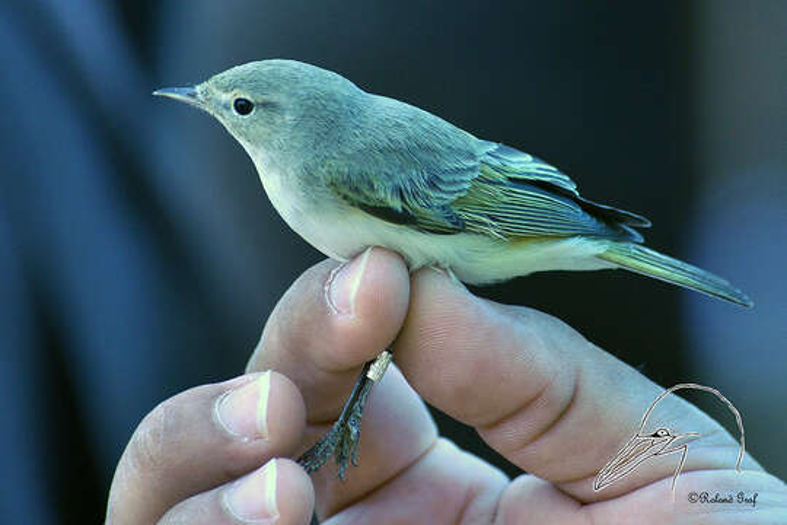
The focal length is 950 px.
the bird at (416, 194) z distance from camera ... 16.2 cm
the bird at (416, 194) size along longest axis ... 11.0 cm
